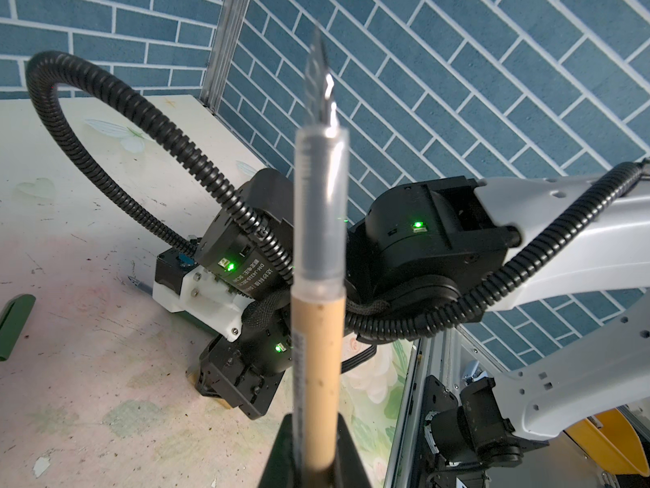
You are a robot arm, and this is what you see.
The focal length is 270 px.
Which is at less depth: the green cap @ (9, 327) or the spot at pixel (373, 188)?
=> The green cap @ (9, 327).
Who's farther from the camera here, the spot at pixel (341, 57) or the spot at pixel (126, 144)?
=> The spot at pixel (341, 57).
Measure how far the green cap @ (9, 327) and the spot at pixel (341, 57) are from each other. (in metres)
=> Approximately 0.608 m.
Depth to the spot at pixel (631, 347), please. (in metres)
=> Approximately 0.244 m.
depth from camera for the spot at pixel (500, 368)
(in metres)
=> Approximately 0.665 m.
